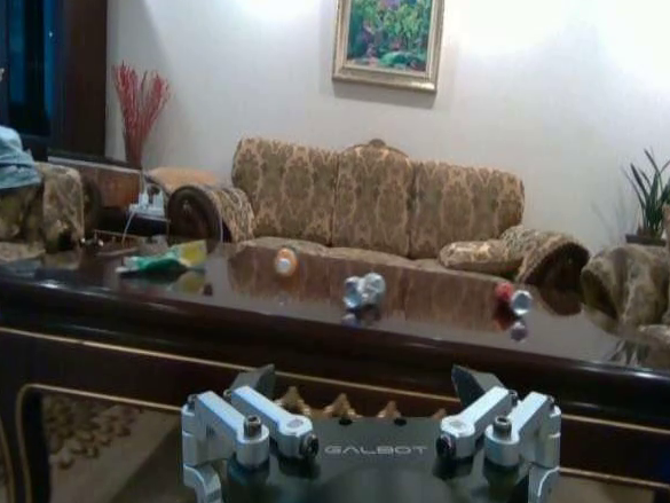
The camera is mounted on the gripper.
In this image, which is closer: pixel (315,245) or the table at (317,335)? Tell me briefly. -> The table at (317,335).
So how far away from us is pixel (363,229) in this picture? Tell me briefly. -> 8.3 ft or so.
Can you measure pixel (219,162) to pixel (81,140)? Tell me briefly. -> roughly 3.2 ft
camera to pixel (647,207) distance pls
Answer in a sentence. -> I'd estimate 8.0 ft.
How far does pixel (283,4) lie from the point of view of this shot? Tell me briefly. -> About 9.2 ft.
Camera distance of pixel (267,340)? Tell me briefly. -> Roughly 2.6 ft from the viewpoint.
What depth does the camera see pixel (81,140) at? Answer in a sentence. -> Its depth is about 9.0 ft.
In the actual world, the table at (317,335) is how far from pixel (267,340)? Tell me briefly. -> 0.4 ft
